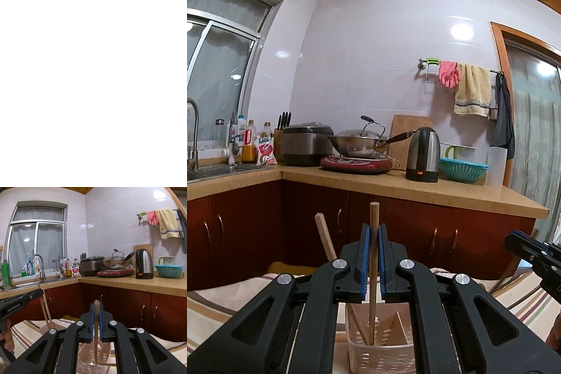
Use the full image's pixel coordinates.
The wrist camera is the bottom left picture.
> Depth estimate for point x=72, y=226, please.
I'd say 1447 mm.
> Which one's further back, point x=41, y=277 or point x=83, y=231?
Point x=83, y=231 is the farther one.
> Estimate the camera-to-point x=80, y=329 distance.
That's 68 mm.
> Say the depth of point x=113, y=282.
Its depth is about 599 mm.
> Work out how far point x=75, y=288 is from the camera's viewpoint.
Approximately 922 mm.
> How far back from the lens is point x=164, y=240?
About 653 mm from the camera.
